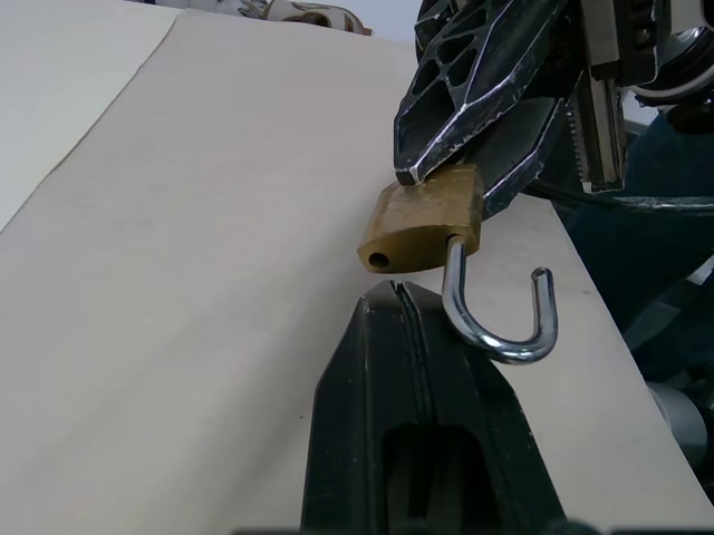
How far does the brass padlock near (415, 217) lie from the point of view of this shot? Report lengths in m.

0.085 m

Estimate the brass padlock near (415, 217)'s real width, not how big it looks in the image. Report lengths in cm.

2.4 cm

